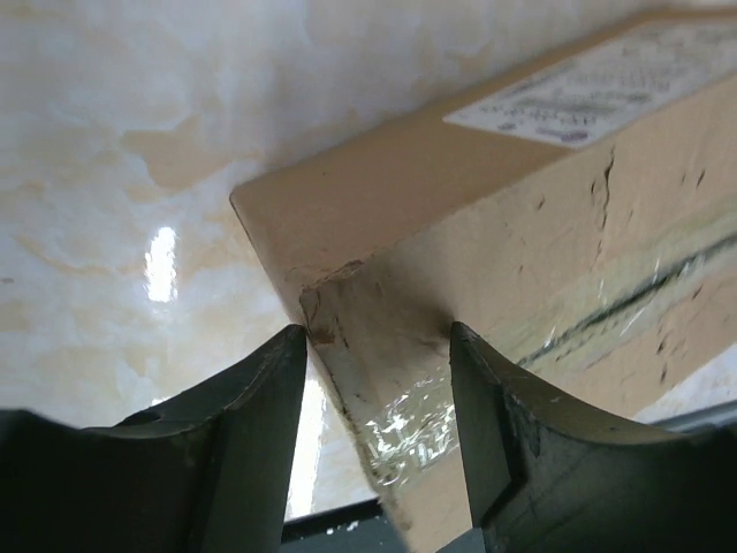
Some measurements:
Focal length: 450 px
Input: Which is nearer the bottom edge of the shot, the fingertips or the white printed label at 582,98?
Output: the fingertips
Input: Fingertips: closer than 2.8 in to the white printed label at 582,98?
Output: nope
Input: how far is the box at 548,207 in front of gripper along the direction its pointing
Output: 3.2 cm
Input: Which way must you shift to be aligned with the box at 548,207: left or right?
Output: right
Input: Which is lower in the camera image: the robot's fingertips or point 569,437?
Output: point 569,437
